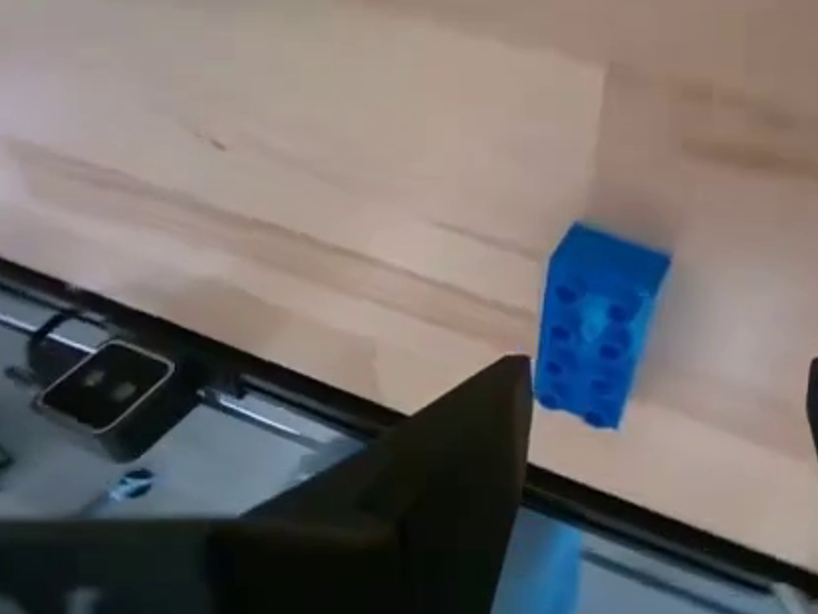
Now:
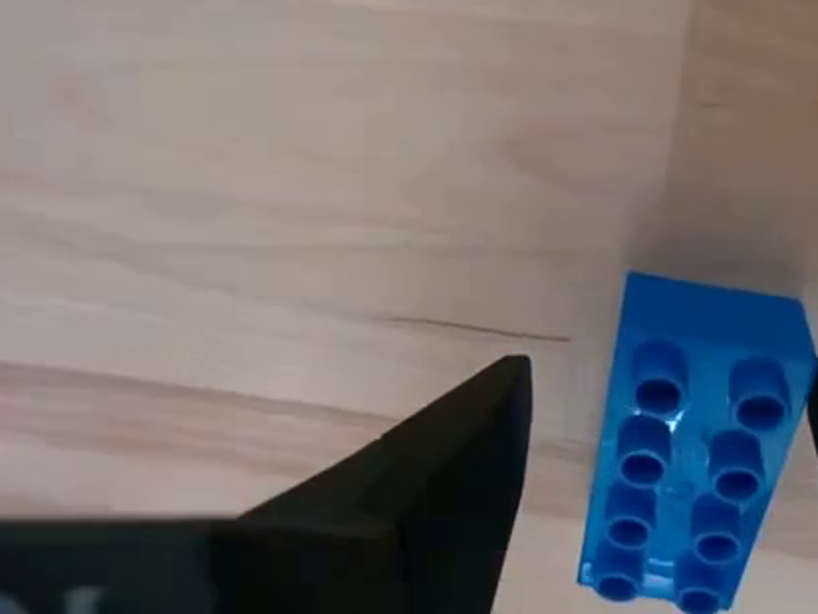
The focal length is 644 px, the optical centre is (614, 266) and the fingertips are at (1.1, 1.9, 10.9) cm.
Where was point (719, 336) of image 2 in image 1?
[603, 268]
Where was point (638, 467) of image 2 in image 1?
[557, 333]
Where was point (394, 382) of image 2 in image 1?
[441, 261]
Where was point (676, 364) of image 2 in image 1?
[573, 278]
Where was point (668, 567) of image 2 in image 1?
[576, 393]
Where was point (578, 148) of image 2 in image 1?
[544, 153]
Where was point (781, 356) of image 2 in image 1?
[639, 288]
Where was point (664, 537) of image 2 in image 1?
[572, 375]
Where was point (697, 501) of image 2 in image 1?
[589, 358]
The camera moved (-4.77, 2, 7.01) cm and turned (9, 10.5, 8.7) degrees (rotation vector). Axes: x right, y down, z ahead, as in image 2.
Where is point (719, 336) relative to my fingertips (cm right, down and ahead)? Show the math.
Same point in image 1: (603, 268)
Lens distortion: small
Corrected for the turn = (603, 268) rotated by (-9, -10.5, -8.7) degrees = (491, 382)
Disparity in x = 491 - 719 = -228 px
Pixels from centre = 491 - 614 = -123 px
Depth = (focal length * move right - pixels from centre * move ahead) / disparity = (644 * (-4.77) - (-123) * 7.01) / (-228) = (-3071.88 - (-862.23)) / (-228) = -2209.65 / (-228) = 9.7 cm
Right of the camera = (x - centre x) * depth / focal length = (719 - 614) * 9.7 / 644 = 1.6 cm
Down from the camera = (y - centre y) * depth / focal length = (336 - 266) * 9.7 / 644 = 1.1 cm
From the fingertips = (right, down, depth) - fingertips = (1.6, 1.1, 9.7) - (1.1, 1.9, 10.9) = (0.5, -0.8, -1.2) cm
Between the fingers? maybe
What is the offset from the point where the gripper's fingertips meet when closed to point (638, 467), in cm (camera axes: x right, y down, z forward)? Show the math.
Same point in image 1: (557, 333)
Lens distortion: small
Corrected for the turn = (557, 333) rotated by (-9, -10.5, -8.7) degrees = (451, 460)
Disparity in x = 451 - 638 = -187 px
Pixels from centre = 451 - 614 = -163 px
Depth = (focal length * move right - pixels from centre * move ahead) / disparity = (644 * (-4.77) - (-163) * 7.01) / (-187) = (-3071.88 - (-1142.63)) / (-187) = -1929.25 / (-187) = 10.3 cm
Right of the camera = (x - centre x) * depth / focal length = (638 - 614) * 10.3 / 644 = 0.4 cm
Down from the camera = (y - centre y) * depth / focal length = (467 - 266) * 10.3 / 644 = 3.2 cm
From the fingertips = (right, down, depth) - fingertips = (0.4, 3.2, 10.3) - (1.1, 1.9, 10.9) = (-0.7, 1.3, -0.6) cm
Between the fingers? maybe
